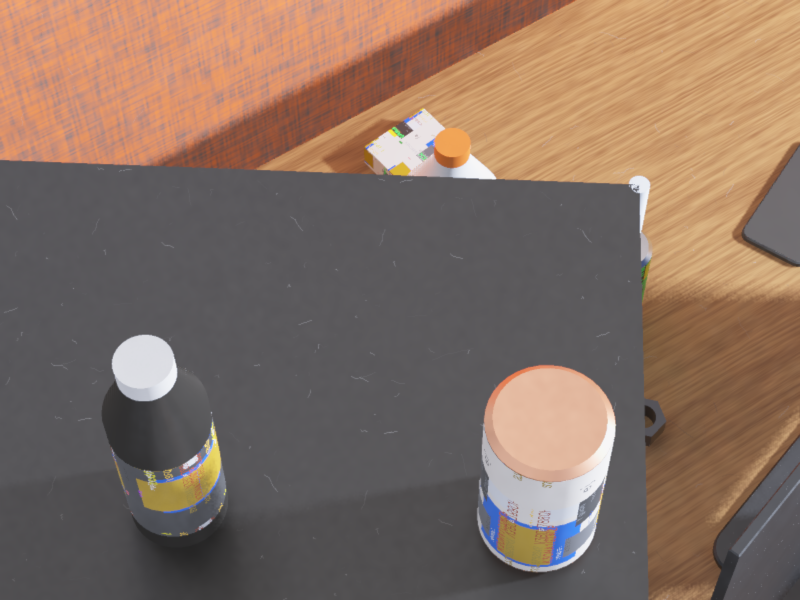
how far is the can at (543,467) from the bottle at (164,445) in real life ~0.190 meters
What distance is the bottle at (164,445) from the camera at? ~0.902 meters
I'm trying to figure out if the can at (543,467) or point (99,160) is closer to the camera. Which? the can at (543,467)
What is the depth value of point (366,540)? ~1.002 meters
